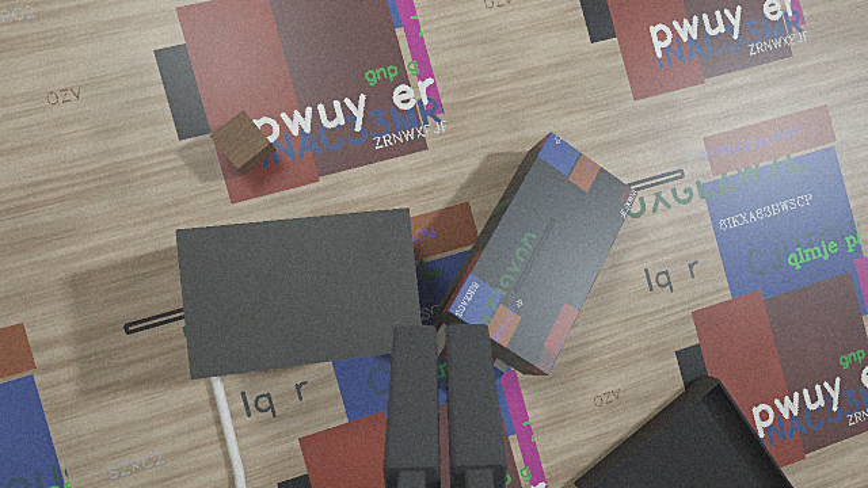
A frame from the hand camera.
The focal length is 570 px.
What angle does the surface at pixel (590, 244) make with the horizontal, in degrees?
12 deg

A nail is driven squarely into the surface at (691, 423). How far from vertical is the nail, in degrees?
0 deg

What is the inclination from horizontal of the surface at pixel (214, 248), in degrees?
0 deg

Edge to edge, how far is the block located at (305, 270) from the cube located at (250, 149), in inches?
1.5 inches

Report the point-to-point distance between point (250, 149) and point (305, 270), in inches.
4.0 inches

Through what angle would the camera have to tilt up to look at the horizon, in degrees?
81 deg

